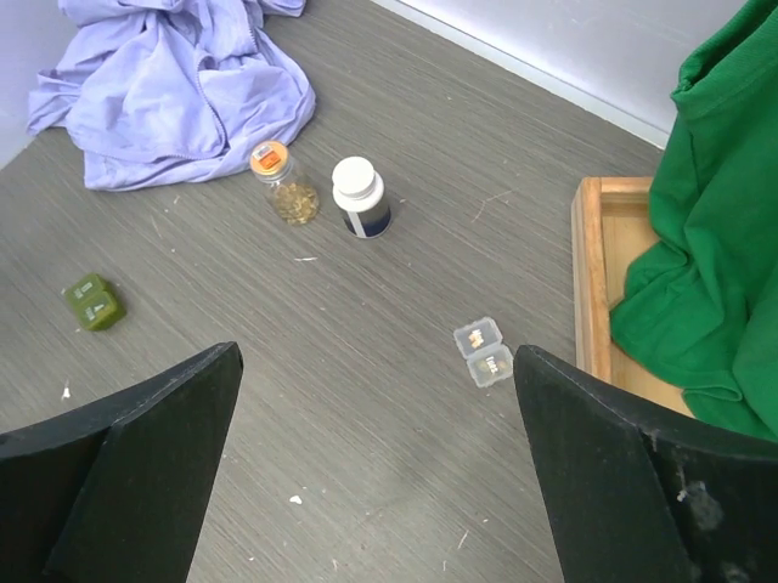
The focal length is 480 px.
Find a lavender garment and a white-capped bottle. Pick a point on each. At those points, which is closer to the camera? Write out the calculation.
Lavender garment: pixel (165, 90), depth ≈ 55.8 cm
White-capped bottle: pixel (358, 185), depth ≈ 43.8 cm
Comparison: 43.8 < 55.8
Closer to the camera: white-capped bottle
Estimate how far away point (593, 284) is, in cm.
41.1
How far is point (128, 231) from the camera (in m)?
0.56
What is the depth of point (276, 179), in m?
0.46
